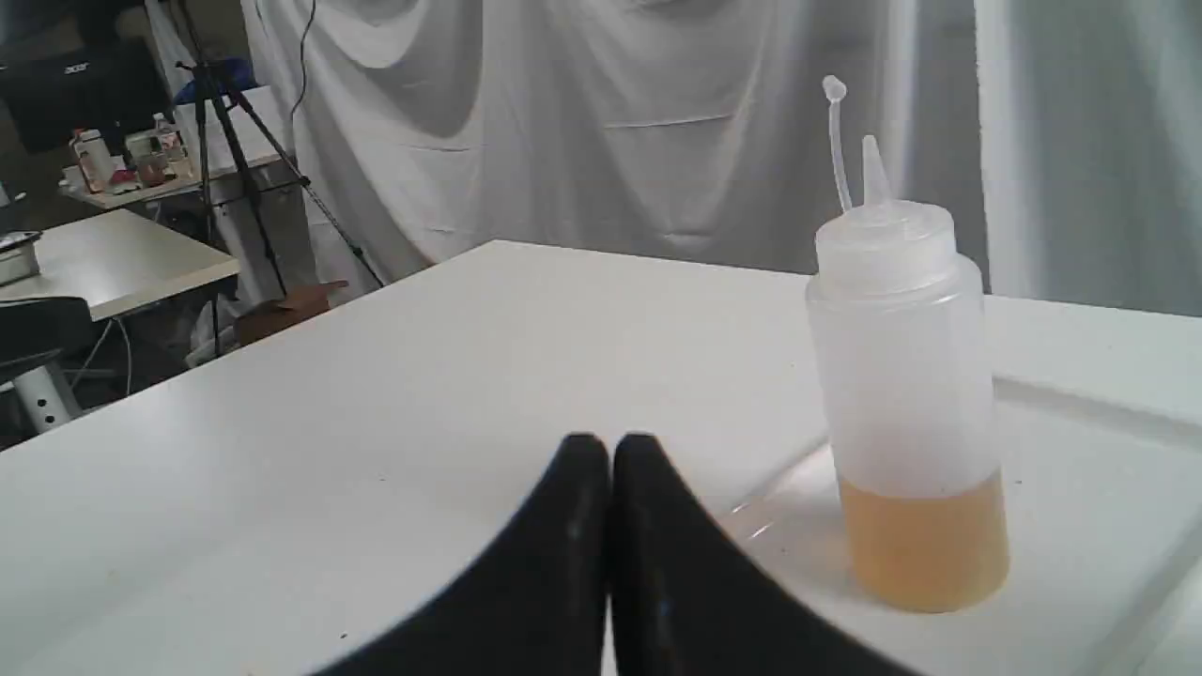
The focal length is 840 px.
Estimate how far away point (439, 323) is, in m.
0.883
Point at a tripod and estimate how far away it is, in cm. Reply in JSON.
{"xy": [252, 191], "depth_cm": 274.3}
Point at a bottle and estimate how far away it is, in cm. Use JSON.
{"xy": [906, 376], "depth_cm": 34.3}
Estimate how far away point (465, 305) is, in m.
0.926
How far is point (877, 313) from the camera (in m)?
0.339
